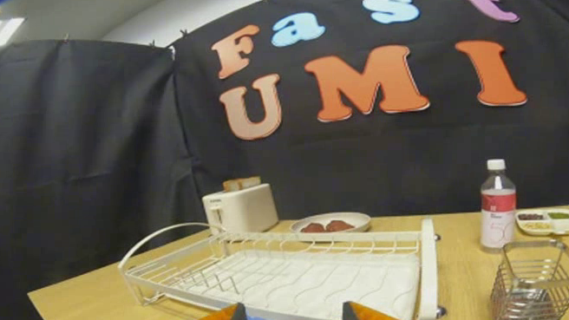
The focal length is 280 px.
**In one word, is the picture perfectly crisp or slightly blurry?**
Blurry

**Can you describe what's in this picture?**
A wooden-topped table holds a white wire rack, a white toaster with bread, a plate of brownish-red food, a bottle with a red label and a metal wire basket, in front of black curtains with large colourful letters.

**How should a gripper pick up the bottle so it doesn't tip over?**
Grip its body firmly, keep it upright

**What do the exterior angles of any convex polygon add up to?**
360 degrees

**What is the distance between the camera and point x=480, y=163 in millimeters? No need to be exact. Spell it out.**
Six hundred fifty-two millimetres.

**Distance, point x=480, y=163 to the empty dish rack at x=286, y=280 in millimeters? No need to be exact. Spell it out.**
Six hundred thirty-two millimetres.

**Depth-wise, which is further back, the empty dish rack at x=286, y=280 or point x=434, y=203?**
Point x=434, y=203.

